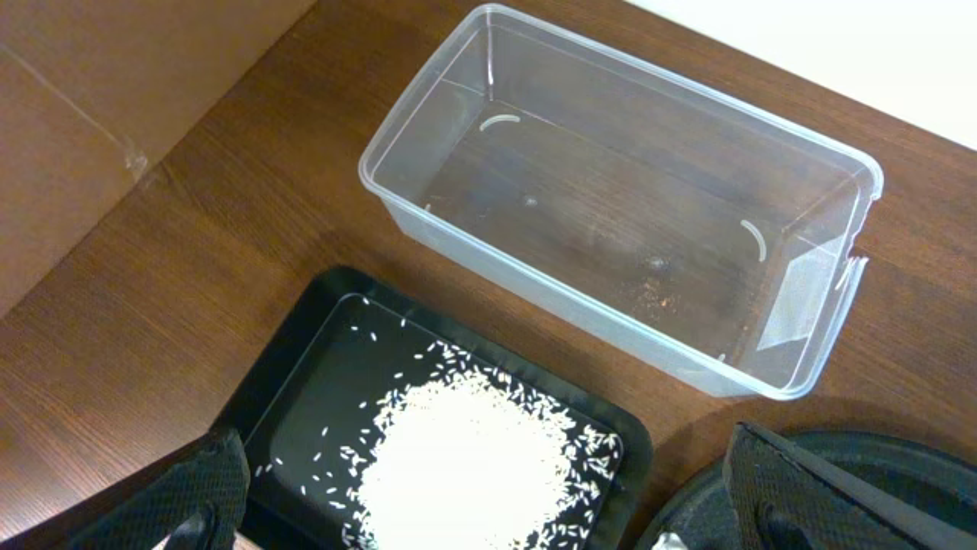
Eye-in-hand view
How should I move, left or right, to get my gripper in line with the black tray at (307, 387)? Tell me briefly.
=> Left, no doubt.
Tell me whether the jaws would still fall short of the black tray at (307, 387) once pushed 50 cm along their axis.
=> no
